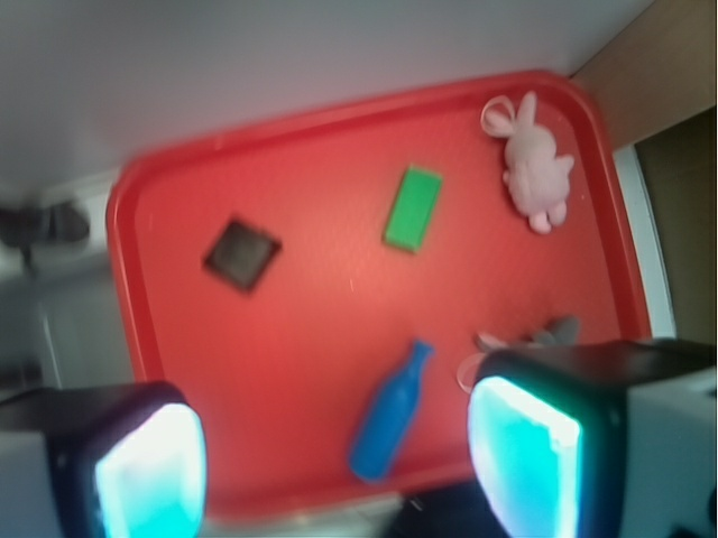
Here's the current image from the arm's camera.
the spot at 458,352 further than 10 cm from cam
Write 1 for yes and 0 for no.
1
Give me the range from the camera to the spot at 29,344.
roughly 28.7 cm
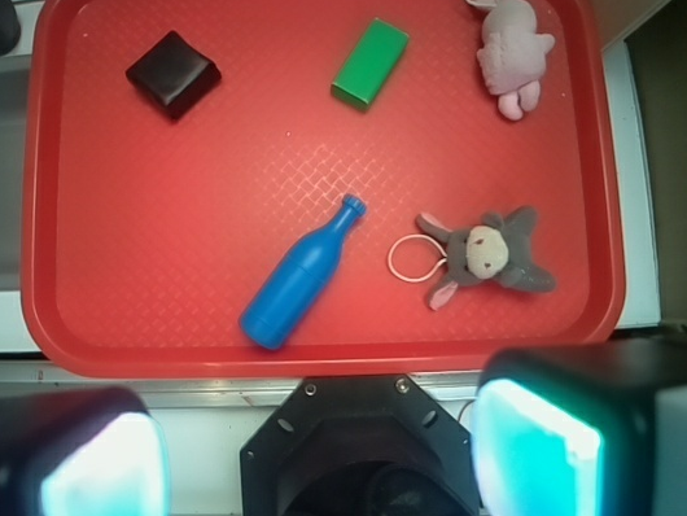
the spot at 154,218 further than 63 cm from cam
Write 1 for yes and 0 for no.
0
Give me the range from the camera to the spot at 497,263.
roughly 26.6 cm
